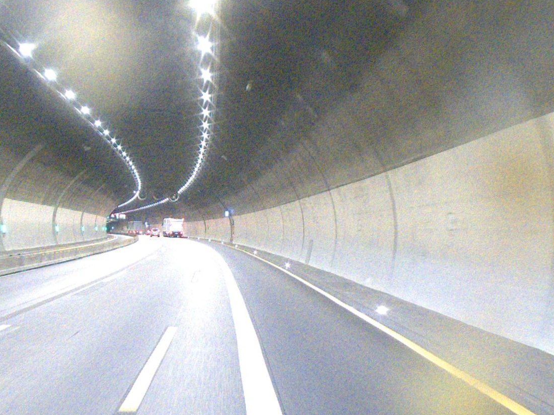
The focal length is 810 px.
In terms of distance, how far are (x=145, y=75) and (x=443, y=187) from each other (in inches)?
864

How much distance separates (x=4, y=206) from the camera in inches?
1870

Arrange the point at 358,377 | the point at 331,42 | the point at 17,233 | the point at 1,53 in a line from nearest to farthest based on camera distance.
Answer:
the point at 358,377, the point at 331,42, the point at 1,53, the point at 17,233

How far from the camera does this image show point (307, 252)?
3912 cm

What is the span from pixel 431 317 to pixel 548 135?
5215mm

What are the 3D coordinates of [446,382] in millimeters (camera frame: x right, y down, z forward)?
(1793, 1771, 8620)

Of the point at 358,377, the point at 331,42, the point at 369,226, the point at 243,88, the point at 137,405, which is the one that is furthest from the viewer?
the point at 243,88

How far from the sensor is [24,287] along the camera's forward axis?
21.2m

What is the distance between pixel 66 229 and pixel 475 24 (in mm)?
65236

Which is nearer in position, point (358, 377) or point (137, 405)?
point (137, 405)

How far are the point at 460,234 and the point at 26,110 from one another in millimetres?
27075

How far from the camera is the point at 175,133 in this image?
5652 cm

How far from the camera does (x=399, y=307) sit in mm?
16933

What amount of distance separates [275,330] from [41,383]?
540 cm

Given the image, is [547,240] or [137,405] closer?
[137,405]

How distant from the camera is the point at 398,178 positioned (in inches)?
784

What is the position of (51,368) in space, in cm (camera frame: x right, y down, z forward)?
(-250, 171, 889)

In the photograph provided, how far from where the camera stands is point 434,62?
1361 centimetres

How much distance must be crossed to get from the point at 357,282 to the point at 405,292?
6176 millimetres

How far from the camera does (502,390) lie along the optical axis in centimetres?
807

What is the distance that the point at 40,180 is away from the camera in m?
54.0

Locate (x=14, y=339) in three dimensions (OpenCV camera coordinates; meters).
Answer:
(-3.69, 1.77, 11.25)
